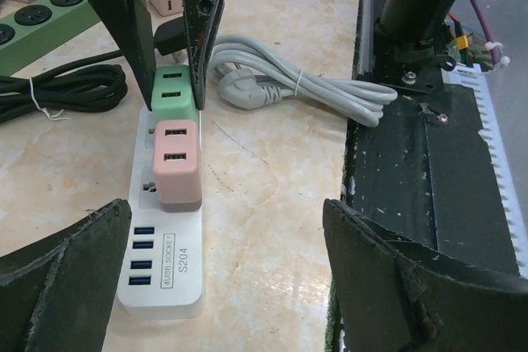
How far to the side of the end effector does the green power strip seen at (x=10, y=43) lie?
208 millimetres left

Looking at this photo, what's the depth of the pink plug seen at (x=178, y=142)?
199 millimetres

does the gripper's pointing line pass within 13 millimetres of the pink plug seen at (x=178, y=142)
No

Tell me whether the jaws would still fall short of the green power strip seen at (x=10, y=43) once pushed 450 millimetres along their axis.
No

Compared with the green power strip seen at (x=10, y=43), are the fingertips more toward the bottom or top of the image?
Bottom

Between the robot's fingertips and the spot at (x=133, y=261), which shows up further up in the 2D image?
The robot's fingertips

